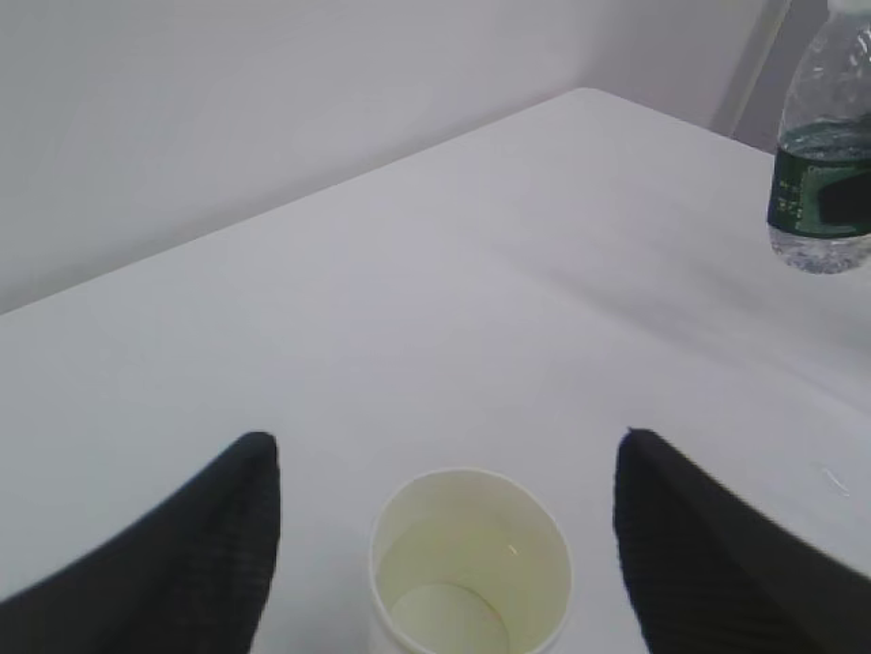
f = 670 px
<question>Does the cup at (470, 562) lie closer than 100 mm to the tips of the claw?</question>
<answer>no</answer>
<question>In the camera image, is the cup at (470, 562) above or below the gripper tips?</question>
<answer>below</answer>
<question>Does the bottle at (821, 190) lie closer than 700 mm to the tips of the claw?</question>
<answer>yes</answer>
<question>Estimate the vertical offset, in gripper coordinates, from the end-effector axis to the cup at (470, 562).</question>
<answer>down: 127 mm</answer>
